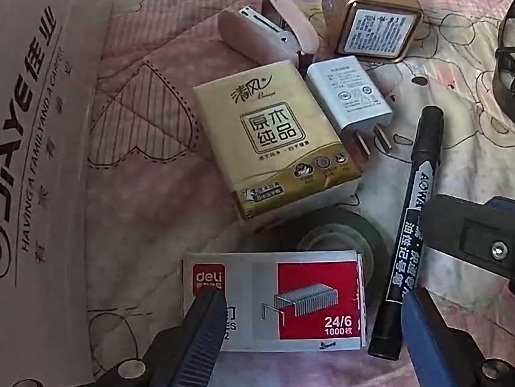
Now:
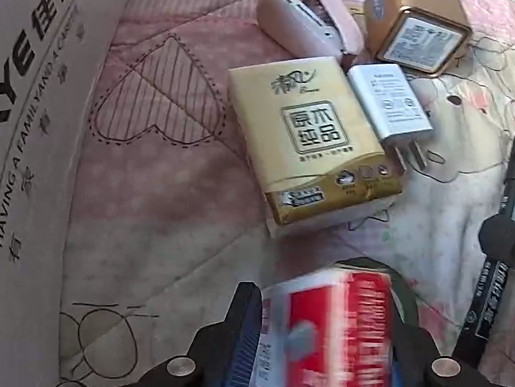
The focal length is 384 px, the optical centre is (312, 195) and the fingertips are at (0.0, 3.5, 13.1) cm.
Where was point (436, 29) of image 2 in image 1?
[387, 16]
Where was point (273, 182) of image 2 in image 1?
[236, 183]
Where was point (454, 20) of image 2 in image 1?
[403, 5]
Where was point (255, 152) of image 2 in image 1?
[220, 158]
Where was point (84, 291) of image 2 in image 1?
[90, 296]
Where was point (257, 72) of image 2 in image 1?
[218, 86]
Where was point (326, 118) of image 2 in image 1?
[282, 118]
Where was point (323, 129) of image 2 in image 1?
[280, 128]
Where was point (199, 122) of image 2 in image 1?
[175, 138]
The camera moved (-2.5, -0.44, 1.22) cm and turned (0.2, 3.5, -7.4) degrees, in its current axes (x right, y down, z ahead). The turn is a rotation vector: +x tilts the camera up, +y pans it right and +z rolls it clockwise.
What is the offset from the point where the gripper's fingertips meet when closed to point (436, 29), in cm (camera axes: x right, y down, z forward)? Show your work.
Match in image 1: (387, 16)
Lens distortion: too large to triangulate
Estimated depth ≈ 18.7 cm
Right of the camera ≈ 6.7 cm
Down from the camera ≈ -9.0 cm
From the fingertips = (right, down, depth) - fingertips = (6.7, -9.0, 18.7) - (0.0, 3.5, 13.1) = (6.7, -12.5, 5.6) cm
Would closing now pinch that exact spot? no
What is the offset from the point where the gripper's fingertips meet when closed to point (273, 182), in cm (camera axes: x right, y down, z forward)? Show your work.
Match in image 1: (236, 183)
Lens distortion: small
Corrected for the turn = (236, 183) rotated by (-0.2, -3.5, 7.4) degrees = (214, 173)
Disparity in x = 214 - 273 = -59 px
Pixels from centre = 214 - 312 = -98 px
Depth = (focal length * move right - pixels from centre * move ahead) / disparity = (384 * (-2.5) - (-98) * 1.22) / (-59) = (-960 - (-119.56)) / (-59) = -840.44 / (-59) = 14.2 cm
Right of the camera = (x - centre x) * depth / focal length = (273 - 312) * 14.2 / 384 = -1.4 cm
Down from the camera = (y - centre y) * depth / focal length = (182 - 195) * 14.2 / 384 = -0.5 cm
From the fingertips = (right, down, depth) - fingertips = (-1.4, -0.5, 14.2) - (0.0, 3.5, 13.1) = (-1.4, -4.0, 1.1) cm
Would closing now pinch that exact spot? no
